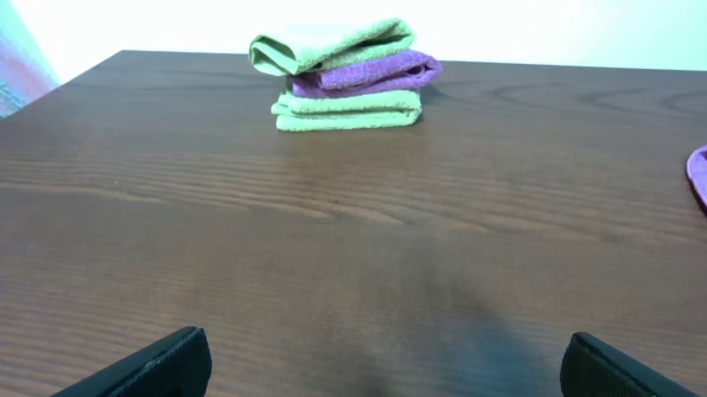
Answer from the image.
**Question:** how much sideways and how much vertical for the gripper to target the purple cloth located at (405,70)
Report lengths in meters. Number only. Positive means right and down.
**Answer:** (0.024, -0.029)

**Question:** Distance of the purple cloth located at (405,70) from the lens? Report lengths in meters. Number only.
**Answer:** 0.412

